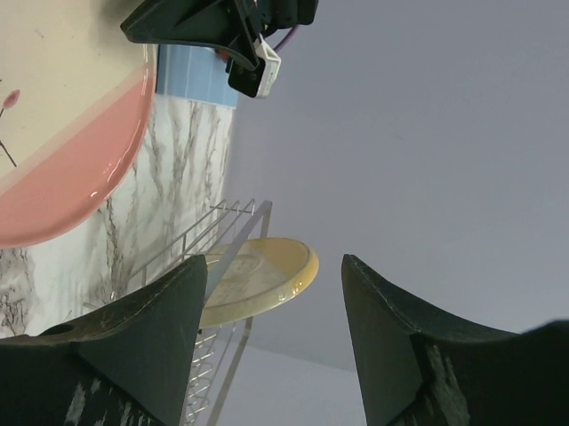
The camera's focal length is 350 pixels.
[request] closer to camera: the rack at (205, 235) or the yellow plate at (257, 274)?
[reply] the yellow plate
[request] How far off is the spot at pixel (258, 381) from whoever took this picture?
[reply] 72.7 cm
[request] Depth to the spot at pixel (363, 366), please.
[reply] 10.7 cm
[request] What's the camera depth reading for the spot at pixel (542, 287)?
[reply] 68.8 cm
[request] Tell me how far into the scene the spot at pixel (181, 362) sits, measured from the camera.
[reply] 11.2 cm
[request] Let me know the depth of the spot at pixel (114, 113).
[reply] 27.7 cm
